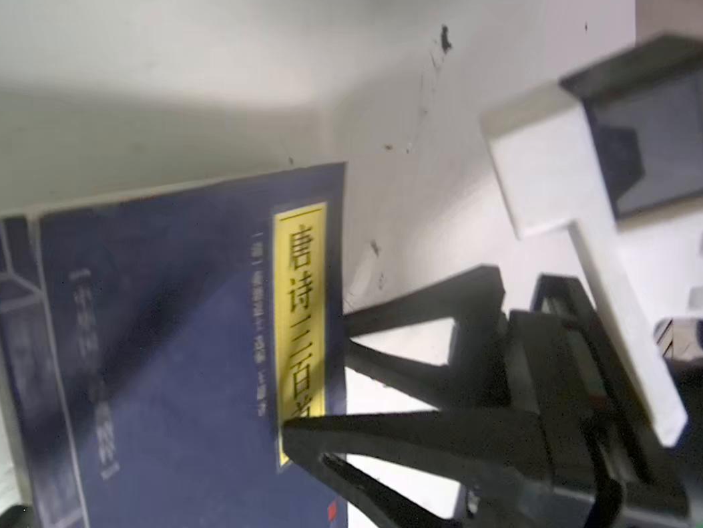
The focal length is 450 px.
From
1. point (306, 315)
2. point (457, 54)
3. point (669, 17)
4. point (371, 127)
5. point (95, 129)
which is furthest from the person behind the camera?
point (669, 17)

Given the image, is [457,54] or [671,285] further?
[457,54]

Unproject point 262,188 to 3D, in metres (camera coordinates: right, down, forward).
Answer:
(-0.030, -0.023, 0.144)

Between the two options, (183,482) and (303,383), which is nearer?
(183,482)

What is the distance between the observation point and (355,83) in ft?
0.69

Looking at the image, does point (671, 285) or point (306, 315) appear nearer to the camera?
point (671, 285)

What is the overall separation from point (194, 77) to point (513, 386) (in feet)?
0.50

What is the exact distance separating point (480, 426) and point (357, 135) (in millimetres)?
128

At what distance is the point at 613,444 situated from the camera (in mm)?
146

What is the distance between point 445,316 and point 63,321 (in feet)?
0.52

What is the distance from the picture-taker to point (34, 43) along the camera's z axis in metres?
0.12

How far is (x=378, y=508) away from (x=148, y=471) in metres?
0.09

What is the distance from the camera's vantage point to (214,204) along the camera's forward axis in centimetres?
12.8

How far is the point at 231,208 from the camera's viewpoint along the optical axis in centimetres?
13.4

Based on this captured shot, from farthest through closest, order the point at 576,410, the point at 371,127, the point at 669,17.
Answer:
the point at 669,17 > the point at 371,127 > the point at 576,410

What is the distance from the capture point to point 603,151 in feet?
0.42

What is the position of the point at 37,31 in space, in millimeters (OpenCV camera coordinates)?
(-91, -63, 115)

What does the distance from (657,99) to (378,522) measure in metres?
0.15

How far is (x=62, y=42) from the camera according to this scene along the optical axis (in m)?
0.12

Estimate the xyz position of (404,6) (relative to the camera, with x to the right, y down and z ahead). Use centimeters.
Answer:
(2.3, -11.6, 23.0)

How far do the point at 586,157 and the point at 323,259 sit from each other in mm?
89

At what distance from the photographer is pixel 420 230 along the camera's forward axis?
0.26 m

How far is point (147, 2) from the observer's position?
13.7cm
